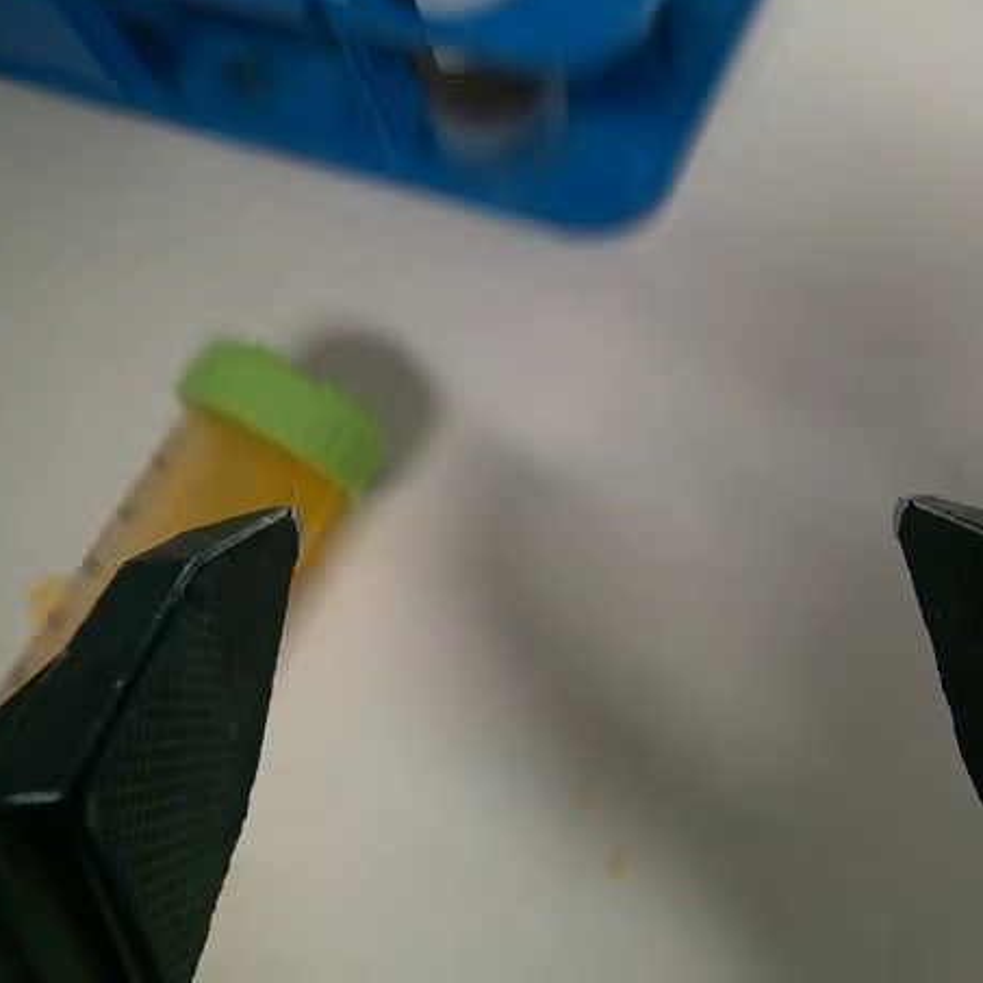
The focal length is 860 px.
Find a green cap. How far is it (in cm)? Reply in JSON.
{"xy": [237, 380], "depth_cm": 13.8}
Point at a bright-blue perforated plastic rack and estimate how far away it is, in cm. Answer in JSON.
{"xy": [135, 44], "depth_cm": 19.7}
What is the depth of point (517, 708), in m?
0.140
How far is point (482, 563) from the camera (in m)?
0.152
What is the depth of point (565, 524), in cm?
15.2
